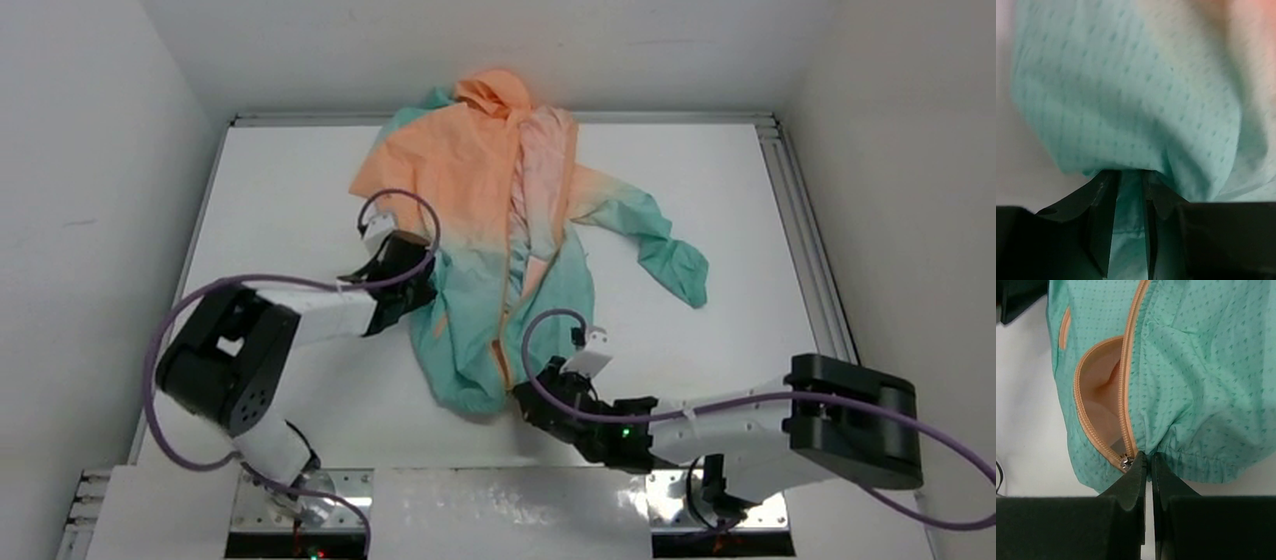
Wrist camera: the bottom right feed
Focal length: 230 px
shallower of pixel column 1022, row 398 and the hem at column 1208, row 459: hem at column 1208, row 459
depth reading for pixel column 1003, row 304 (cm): 24.2
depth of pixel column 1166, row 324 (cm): 17.4
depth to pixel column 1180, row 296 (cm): 17.5
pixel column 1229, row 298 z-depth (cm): 15.3
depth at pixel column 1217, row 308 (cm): 15.7
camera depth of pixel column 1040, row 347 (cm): 32.0
